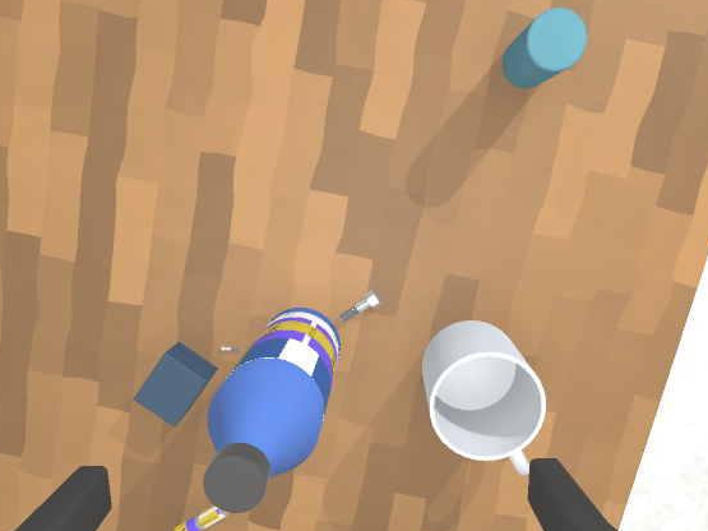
Question: how far away is the cylinder at (545, 47) from the point at (134, 520)
(Unit: cm)
Answer: About 51.8 cm apart.

Question: How far do you reckon the battery at (198, 522) is from the bottle at (271, 407)? (Unit: cm)
Answer: About 26.2 cm apart.

Question: If I'm looking through this camera, how far away is the block at (175, 383)? (Unit: cm)
Answer: Around 45.2 cm.

Question: Depth to the bolt at (361, 306), please. (Unit: cm)
Answer: Somewhere near 45.5 cm.

Question: Next: depth of the mug at (482, 393) minus depth of the bottle at (271, 407). (Unit: cm)
Answer: It's 16.7 cm deeper.

Question: Tell me the distance from the camera to the battery at (198, 522). (Unit: cm)
Answer: I'd say 49.3 cm.

Question: What depth does the camera see the cylinder at (545, 47) at? (Unit: cm)
Answer: Roughly 35.1 cm.

